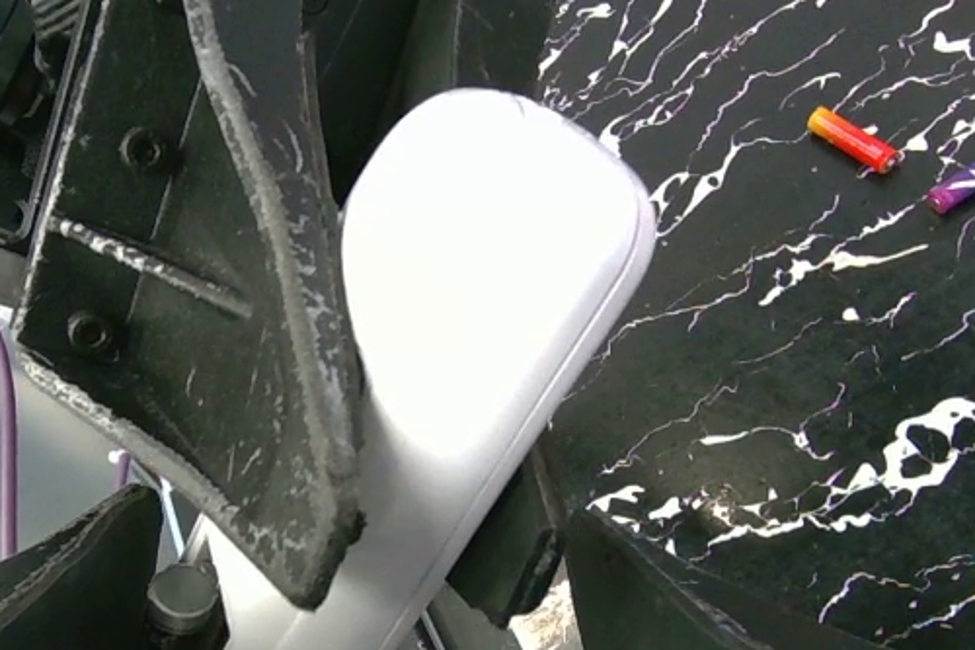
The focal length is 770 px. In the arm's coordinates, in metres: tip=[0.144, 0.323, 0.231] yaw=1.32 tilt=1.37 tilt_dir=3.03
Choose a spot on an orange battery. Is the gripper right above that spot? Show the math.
Orange battery: at (827, 125)
Spot straight below the gripper: (373, 531)
Offset right in the picture ≈ 0.115 m
Offset up in the picture ≈ 0.225 m
Picture right, in the arm's axes = (cos(yaw), sin(yaw)) = (cos(1.32), sin(1.32)) = (0.248, 0.969)
Picture up, in the arm's axes = (-sin(yaw), cos(yaw)) = (-0.969, 0.248)
Move = offset right × picture right + offset up × picture up = 0.115 × (0.248, 0.969) + 0.225 × (-0.969, 0.248) = (-0.190, 0.167) m
New position = tip + move = (0.144, 0.323) + (-0.190, 0.167) = (-0.046, 0.490) m
Length of the move = √((-0.190)² + 0.167²) = 0.253 m
Lined up (within 0.02 m)? 0.253 ≥ 0.02, so no
